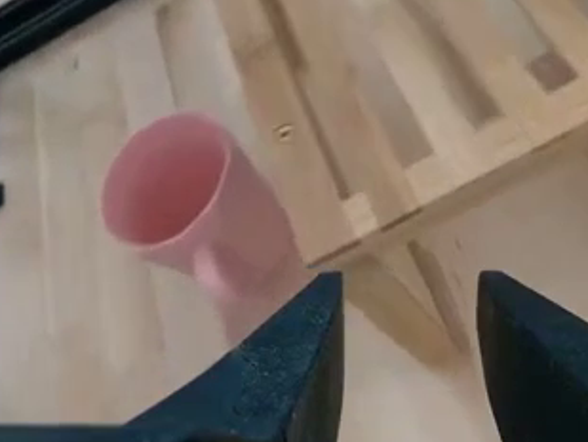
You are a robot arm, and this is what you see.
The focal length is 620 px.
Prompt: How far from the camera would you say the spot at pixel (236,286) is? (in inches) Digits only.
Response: 14

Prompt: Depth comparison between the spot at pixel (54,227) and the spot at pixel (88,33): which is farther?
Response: spot at pixel (88,33)

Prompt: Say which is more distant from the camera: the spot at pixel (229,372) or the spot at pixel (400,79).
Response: spot at pixel (400,79)

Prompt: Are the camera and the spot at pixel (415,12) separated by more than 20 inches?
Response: no

